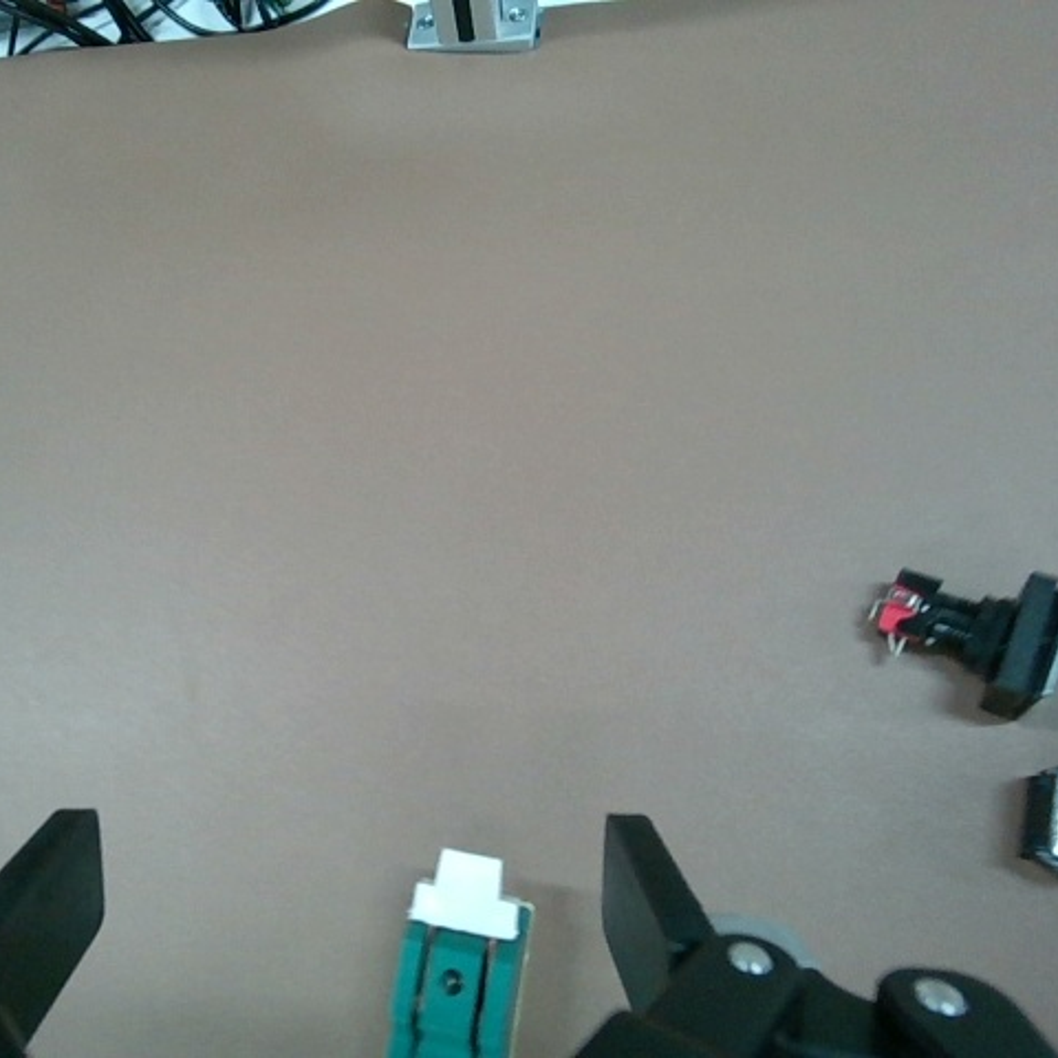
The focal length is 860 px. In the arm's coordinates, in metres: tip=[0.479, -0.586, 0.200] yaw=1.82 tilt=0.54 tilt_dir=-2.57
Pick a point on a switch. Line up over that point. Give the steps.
Switch: pixel (468, 968)
Where the gripper would land: (465, 884)
Error right in the image ≈ 0.000 m
Error up in the image ≈ -0.028 m
Image right, in the arm's axes = (cos(yaw), sin(yaw)) = (cos(1.82), sin(1.82)) = (-0.247, 0.969)
Image up, in the arm's axes = (-sin(yaw), cos(yaw)) = (-0.969, -0.247)
Move = error right · image right + error up · image up = 0.000 · (-0.247, 0.969) + (-0.028) · (-0.969, -0.247) = (0.027, 0.007) m
Goal = tip + move = (0.479, -0.586) + (0.027, 0.007) = (0.506, -0.579) m
Distance to move = √(0.027² + 0.007²) = 0.028 m
Lined up to begin with (within 0.02 m)? 0.028 ≥ 0.02, so no
